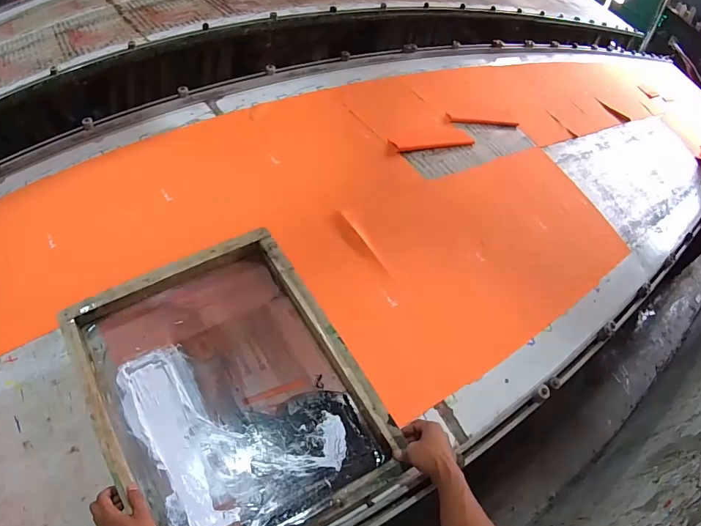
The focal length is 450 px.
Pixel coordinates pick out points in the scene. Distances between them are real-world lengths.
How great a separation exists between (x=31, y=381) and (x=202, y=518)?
0.41 metres

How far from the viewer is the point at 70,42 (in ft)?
4.64

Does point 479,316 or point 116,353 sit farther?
point 479,316

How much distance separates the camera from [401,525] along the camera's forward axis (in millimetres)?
1636

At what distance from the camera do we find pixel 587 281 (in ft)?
3.75

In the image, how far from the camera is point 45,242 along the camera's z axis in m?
0.84

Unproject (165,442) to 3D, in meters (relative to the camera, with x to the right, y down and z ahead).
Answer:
(-0.300, 0.295, 0.656)

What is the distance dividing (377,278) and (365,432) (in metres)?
0.34

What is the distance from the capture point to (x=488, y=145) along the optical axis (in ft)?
4.43

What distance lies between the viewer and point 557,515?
1.23m

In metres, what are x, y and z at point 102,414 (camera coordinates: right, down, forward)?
(-0.399, 0.243, 0.623)

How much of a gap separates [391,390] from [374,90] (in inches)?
38.80

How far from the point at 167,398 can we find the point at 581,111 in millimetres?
1913

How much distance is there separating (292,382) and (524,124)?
49.37 inches

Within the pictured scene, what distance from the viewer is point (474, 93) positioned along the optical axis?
155.0 centimetres

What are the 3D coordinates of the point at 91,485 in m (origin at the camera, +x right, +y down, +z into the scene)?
(-0.414, 0.360, 0.580)

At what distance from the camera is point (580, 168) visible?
1.44 m

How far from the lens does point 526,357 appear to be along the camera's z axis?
93.0 cm

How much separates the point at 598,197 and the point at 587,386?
870mm
